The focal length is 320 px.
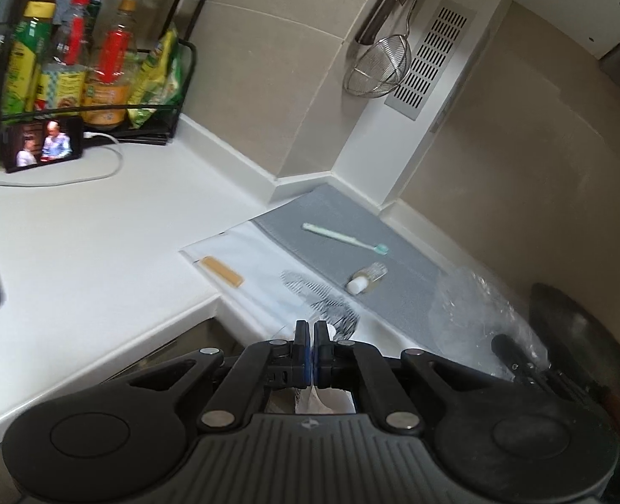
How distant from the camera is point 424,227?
0.80 meters

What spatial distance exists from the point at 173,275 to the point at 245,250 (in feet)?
0.37

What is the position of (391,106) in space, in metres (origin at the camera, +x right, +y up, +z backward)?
(0.177, 0.318, -0.619)

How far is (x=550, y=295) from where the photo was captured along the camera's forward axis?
56.1cm

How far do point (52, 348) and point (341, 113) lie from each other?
1.990 ft

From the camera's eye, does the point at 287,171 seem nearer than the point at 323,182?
Yes

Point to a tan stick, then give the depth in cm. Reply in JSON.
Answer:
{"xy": [222, 271], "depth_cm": 38.4}

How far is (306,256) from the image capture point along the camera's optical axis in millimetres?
507

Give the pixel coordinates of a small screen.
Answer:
(45, 143)

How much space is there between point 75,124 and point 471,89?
34.05 inches

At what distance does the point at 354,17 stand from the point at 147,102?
43.6 cm

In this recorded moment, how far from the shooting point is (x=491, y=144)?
2.143ft

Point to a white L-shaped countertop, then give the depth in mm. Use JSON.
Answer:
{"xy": [87, 232], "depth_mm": 341}

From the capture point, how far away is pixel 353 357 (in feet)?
0.32

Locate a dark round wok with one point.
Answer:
[582,342]

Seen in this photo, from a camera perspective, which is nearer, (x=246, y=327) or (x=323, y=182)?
(x=246, y=327)

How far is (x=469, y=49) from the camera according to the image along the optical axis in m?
0.49

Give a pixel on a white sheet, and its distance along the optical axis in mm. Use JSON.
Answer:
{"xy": [252, 266], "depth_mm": 421}

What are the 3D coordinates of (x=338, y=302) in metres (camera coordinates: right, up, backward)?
(0.041, -0.073, -0.448)

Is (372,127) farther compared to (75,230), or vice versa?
(372,127)

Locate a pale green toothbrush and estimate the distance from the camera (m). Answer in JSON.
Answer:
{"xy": [345, 238], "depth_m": 0.593}

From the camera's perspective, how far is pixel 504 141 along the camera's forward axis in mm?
633

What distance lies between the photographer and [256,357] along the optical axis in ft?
0.30
